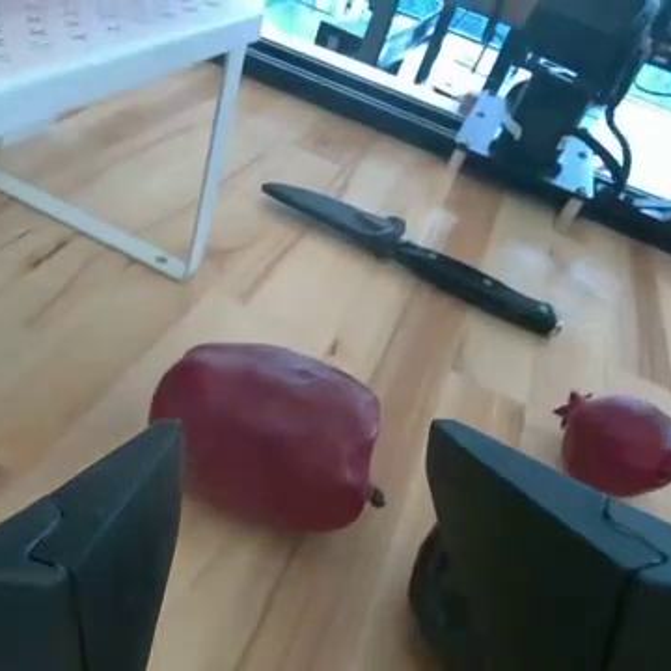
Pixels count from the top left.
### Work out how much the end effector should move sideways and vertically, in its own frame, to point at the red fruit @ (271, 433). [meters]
left 0.007; down 0.041

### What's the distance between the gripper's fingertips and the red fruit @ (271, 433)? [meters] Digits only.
0.091

